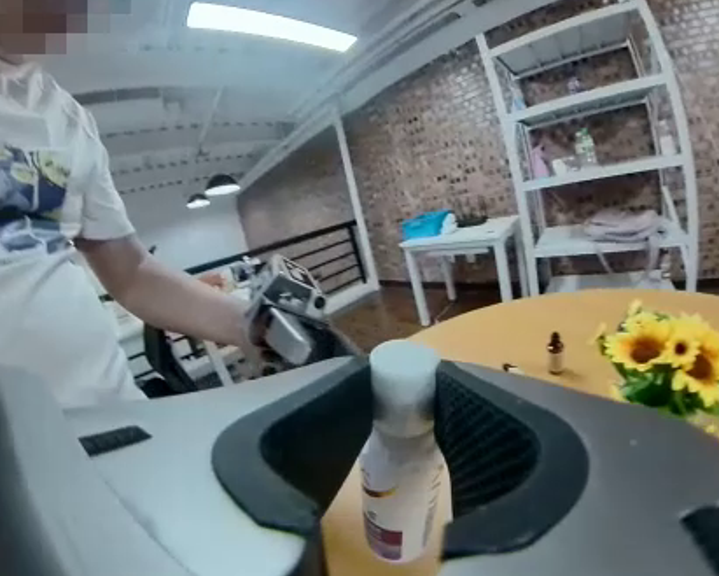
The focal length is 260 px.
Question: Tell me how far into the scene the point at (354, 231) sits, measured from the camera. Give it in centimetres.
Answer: From the viewpoint of this photo, the point at (354, 231) is 353.8 centimetres away.

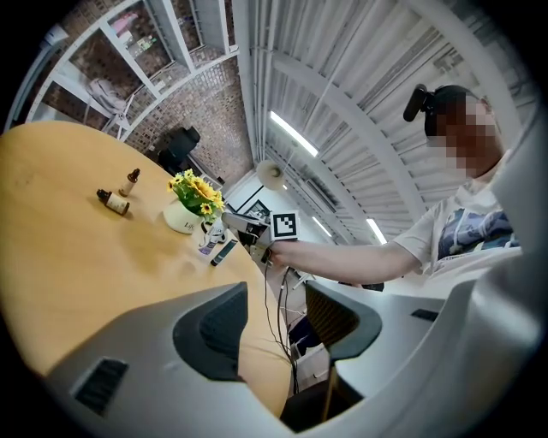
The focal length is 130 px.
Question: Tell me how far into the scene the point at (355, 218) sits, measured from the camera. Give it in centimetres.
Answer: From the viewpoint of this photo, the point at (355, 218) is 317.6 centimetres away.

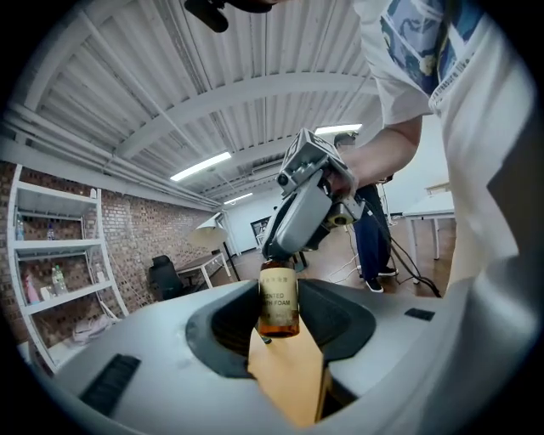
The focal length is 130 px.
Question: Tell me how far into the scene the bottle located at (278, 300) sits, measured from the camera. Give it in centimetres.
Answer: From the viewpoint of this photo, the bottle located at (278, 300) is 8.6 centimetres away.

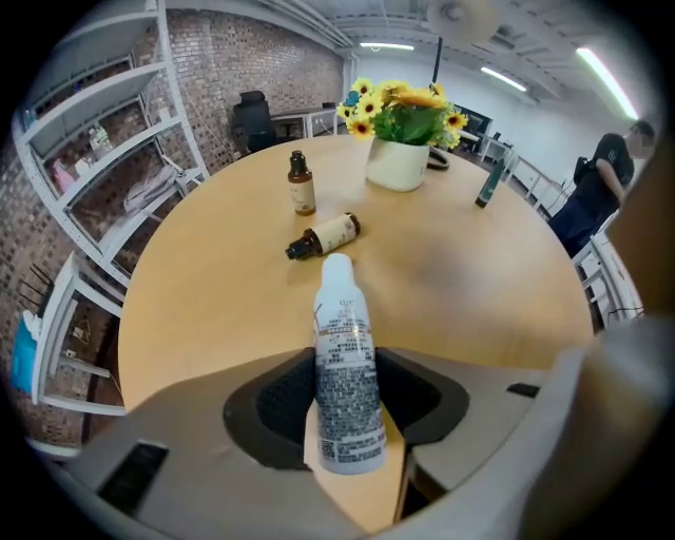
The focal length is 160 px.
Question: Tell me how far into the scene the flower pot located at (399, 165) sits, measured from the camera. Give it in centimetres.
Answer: From the viewpoint of this photo, the flower pot located at (399, 165) is 22.3 centimetres away.

